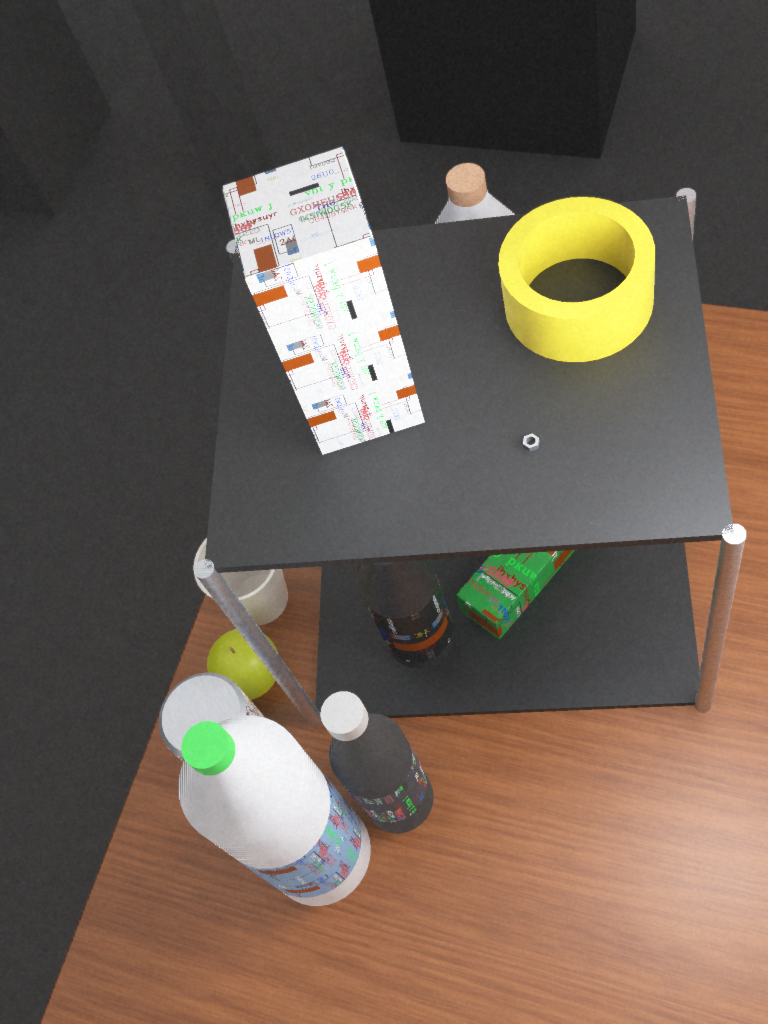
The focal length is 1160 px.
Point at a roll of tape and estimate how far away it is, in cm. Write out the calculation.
Pixel: (578, 240)
Edge pixels: (577, 197), (577, 361)
Size in pixels = 361 - 197 = 164 px
True size ≈ 11.2 cm
Depth = focal length × true size / size in pixels = 1160 × 11.2 / 164 = 79.2 cm
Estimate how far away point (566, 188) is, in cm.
217.4
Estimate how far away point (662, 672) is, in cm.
99.5
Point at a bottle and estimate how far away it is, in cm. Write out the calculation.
Pixel: (272, 809)
Edge pixels: (228, 852), (315, 765)
Size in pixels = √((315 - 228)² + (852 - 765)²) = 123 px
True size ≈ 8.3 cm
Depth = focal length × true size / size in pixels = 1160 × 8.3 / 123 = 78.3 cm
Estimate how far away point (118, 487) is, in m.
2.039
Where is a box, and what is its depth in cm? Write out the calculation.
Pixel: (324, 298)
Edge pixels: (265, 323), (385, 283)
Size in pixels = √((385 - 265)² + (323 - 283)²) = 126 px
True size ≈ 7.1 cm
Depth = focal length × true size / size in pixels = 1160 × 7.1 / 126 = 65.4 cm
